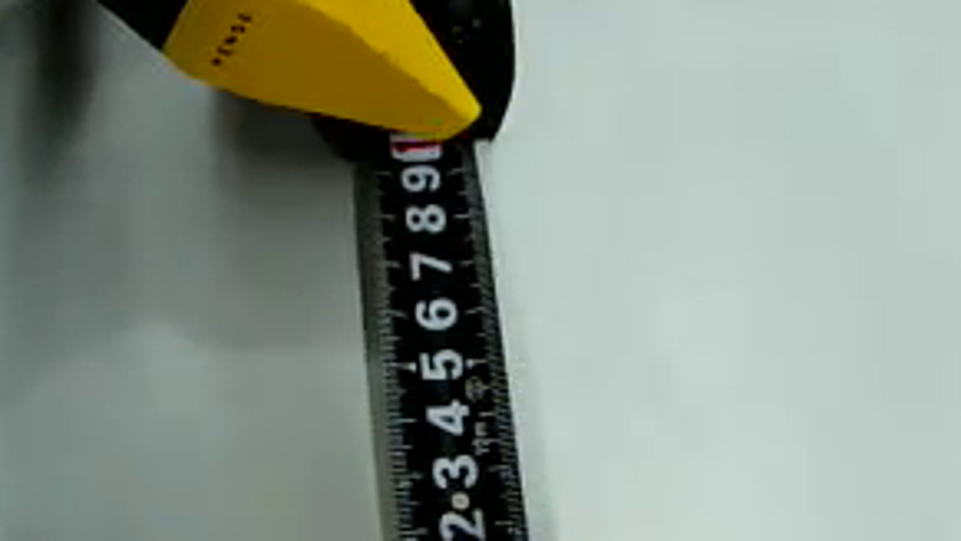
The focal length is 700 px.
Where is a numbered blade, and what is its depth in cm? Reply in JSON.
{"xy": [444, 404], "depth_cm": 11.7}
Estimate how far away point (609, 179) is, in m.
0.155
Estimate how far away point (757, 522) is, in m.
0.130
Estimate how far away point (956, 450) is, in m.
0.133
